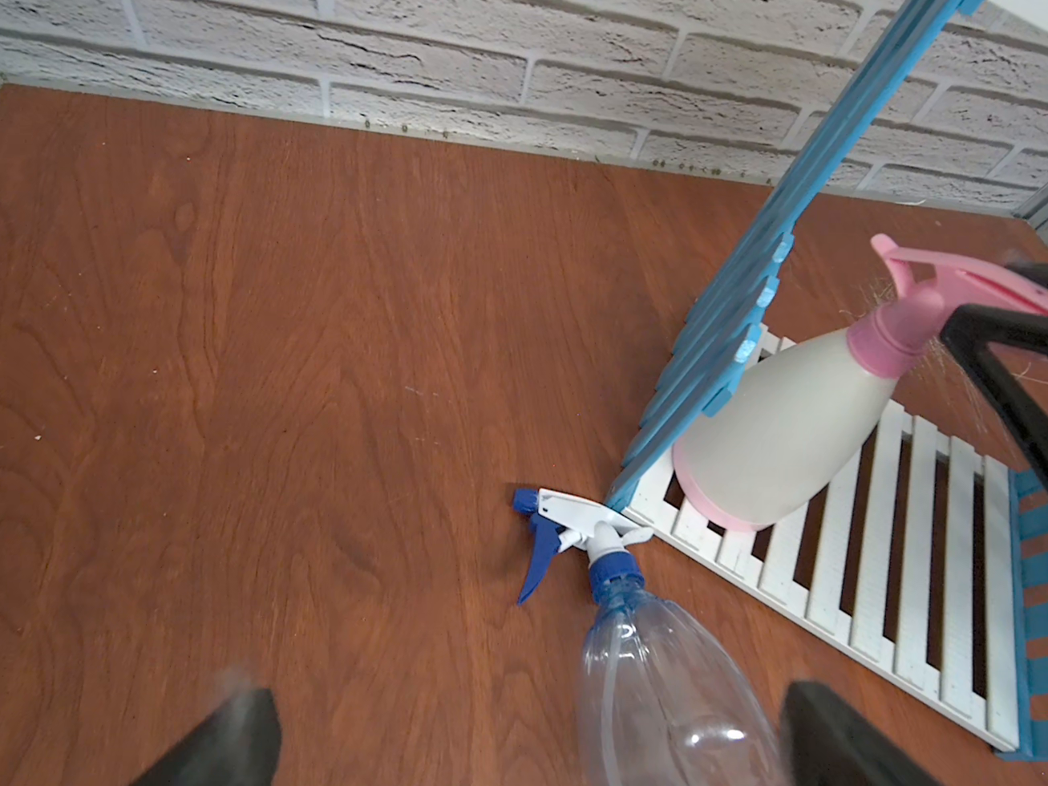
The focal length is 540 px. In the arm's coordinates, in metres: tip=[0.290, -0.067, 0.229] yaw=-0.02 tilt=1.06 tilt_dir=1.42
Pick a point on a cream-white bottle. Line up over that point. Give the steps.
Cream-white bottle: pixel (776, 419)
Where the gripper would land: (436, 752)
Offset right in the picture ≈ 0.162 m
Offset up in the picture ≈ 0.142 m
Picture right, in the arm's axes = (cos(yaw), sin(yaw)) = (cos(-0.02), sin(-0.02)) = (1.000, -0.020)
Picture up, in the arm's axes = (-sin(yaw), cos(yaw)) = (0.020, 1.000)
Move = offset right × picture right + offset up × picture up = 0.162 × (1.000, -0.020) + 0.142 × (0.020, 1.000) = (0.165, 0.139) m
Target = tip + move = (0.290, -0.067) + (0.165, 0.139) = (0.455, 0.072) m
Distance to move = √(0.165² + 0.139²) = 0.216 m
Lined up already (within 0.02 m)? 0.216 ≥ 0.02, so no
